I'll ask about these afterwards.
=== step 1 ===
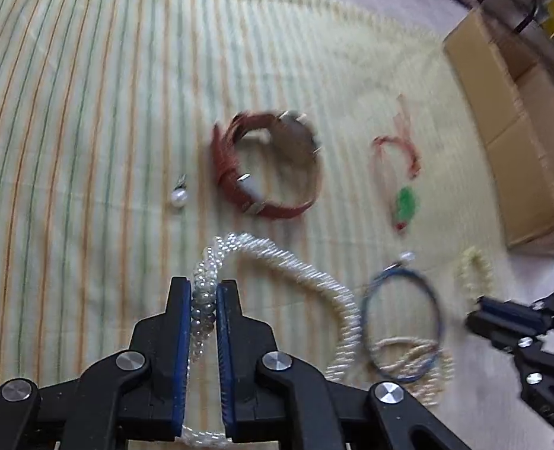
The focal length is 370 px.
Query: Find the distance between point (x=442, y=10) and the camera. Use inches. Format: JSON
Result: {"answer_in": 17.1}
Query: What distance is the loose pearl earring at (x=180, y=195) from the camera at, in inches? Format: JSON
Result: {"answer_in": 6.7}
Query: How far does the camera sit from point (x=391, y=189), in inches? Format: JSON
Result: {"answer_in": 9.3}
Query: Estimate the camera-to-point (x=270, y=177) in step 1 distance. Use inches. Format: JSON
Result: {"answer_in": 7.9}
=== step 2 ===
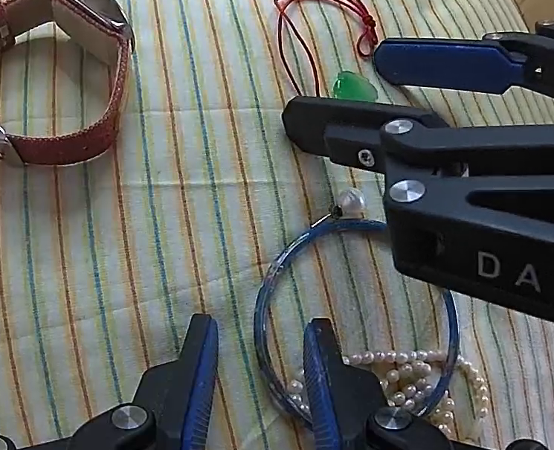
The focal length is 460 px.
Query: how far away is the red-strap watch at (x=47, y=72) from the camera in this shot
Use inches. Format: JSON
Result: {"answer_in": 5.0}
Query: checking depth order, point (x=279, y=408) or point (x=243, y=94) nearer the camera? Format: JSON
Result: {"answer": "point (x=279, y=408)"}
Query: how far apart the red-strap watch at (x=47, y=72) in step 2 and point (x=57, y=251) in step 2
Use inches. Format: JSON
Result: {"answer_in": 2.3}
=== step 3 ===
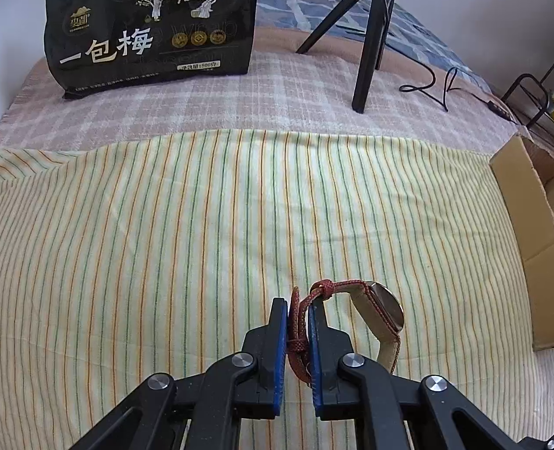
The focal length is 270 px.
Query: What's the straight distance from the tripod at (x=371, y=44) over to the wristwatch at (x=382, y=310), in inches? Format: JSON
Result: {"answer_in": 10.5}
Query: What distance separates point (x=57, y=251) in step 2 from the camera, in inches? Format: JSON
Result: {"answer_in": 4.5}
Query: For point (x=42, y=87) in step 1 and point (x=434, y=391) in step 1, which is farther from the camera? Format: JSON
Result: {"answer": "point (x=434, y=391) in step 1"}
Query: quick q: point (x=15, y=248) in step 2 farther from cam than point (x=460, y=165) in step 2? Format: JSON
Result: {"answer": true}
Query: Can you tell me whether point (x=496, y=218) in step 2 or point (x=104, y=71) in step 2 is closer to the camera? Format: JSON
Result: {"answer": "point (x=496, y=218) in step 2"}
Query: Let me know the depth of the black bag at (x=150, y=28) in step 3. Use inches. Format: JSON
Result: {"answer_in": 7.7}
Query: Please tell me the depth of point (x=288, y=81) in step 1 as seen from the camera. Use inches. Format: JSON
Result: {"answer_in": 9.1}
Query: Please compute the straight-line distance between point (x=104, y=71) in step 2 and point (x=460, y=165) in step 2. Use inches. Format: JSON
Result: {"answer_in": 4.3}
